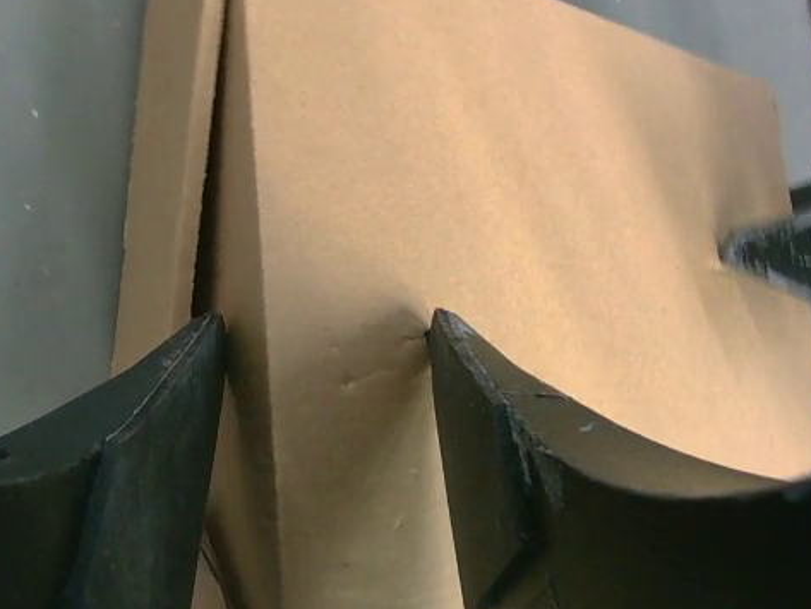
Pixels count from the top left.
What is the separation between the fingertips and the thicker cardboard box at x=439, y=138? No need to be exact. 6 centimeters
